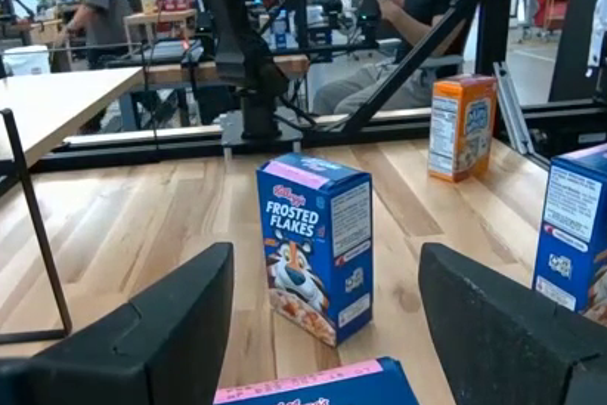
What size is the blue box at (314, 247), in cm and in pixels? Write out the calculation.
True size ≈ 12.9 cm
Endpoints: (314, 157), (314, 334)
Size in the image = 334 - 157 = 177 px
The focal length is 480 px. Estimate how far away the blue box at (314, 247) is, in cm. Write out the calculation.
Depth = focal length · true size / size in the image = 480 · 12.9 / 177 = 35.0 cm
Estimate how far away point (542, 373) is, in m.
0.063
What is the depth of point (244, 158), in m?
0.738
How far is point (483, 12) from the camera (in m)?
0.709
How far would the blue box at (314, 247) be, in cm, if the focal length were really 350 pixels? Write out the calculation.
Depth = focal length · true size / size in the image = 350 · 12.9 / 177 = 25.5 cm
